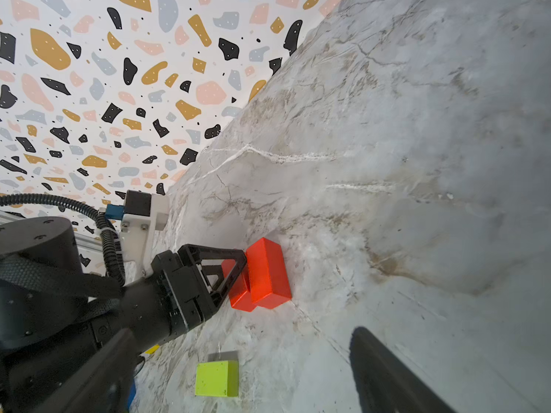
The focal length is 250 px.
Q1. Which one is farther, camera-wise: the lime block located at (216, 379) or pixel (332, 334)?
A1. lime block located at (216, 379)

